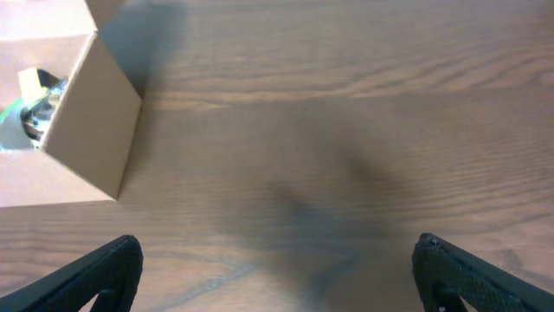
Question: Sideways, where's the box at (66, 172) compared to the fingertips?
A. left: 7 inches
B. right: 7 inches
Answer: A.

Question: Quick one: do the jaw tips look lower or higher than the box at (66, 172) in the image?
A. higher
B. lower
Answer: B.

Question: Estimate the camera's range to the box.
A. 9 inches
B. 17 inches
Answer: A.

